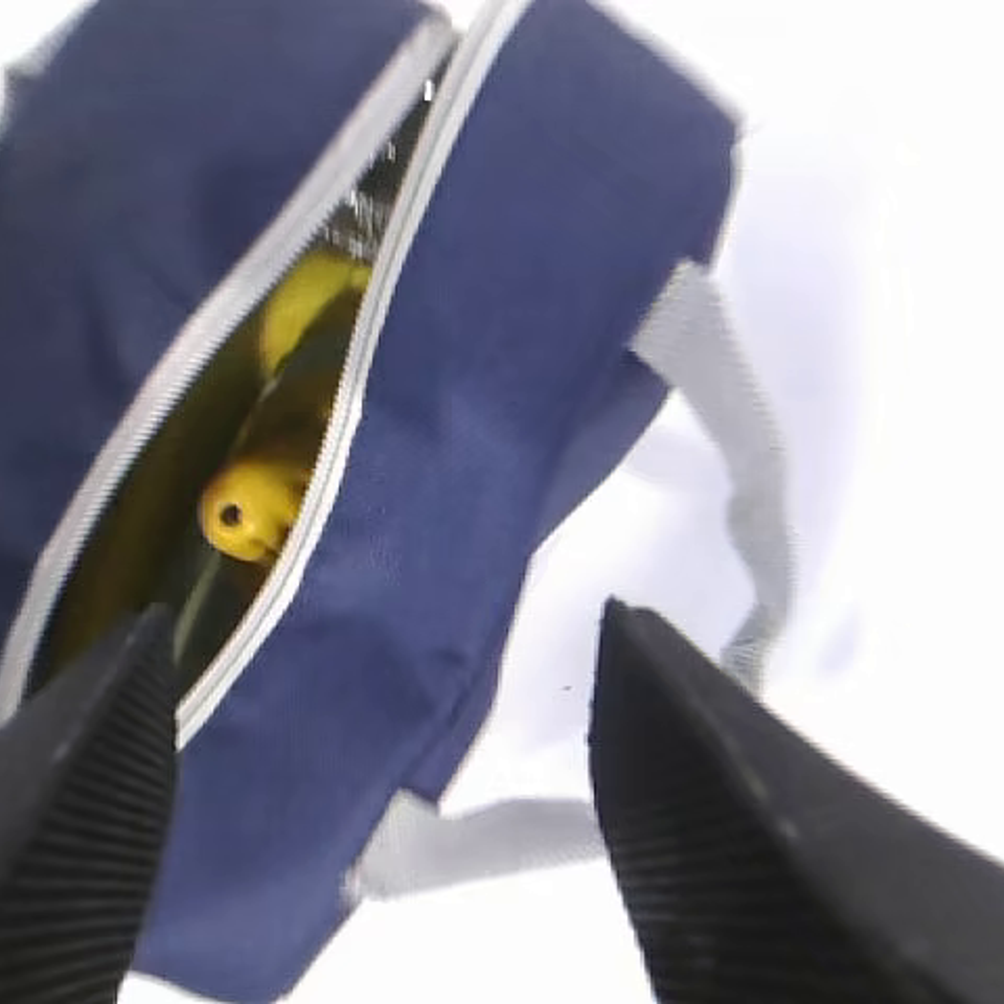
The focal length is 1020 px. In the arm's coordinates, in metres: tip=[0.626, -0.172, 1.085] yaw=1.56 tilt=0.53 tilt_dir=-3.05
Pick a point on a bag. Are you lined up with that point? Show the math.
Bag: at (490, 377)
Going straight down, the gripper lands at: (395, 640)
Offset right in the picture: about 0.018 m
Offset up in the picture: about 0.046 m
Picture right, in the arm's axes = (cos(yaw), sin(yaw)) = (cos(1.56), sin(1.56)) = (0.011, 1.000)
Picture up, in the arm's axes = (-sin(yaw), cos(yaw)) = (-1.000, 0.011)
Move = offset right * picture right + offset up * picture up = 0.018 * (0.011, 1.000) + 0.046 * (-1.000, 0.011) = (-0.046, 0.019) m
Goal = tip + move = (0.626, -0.172) + (-0.046, 0.019) = (0.580, -0.153) m
Length of the move = sqrt((-0.046)^2 + 0.019^2) = 0.050 m
Lined up (within 0.02 m)? 0.050 >= 0.02, so no
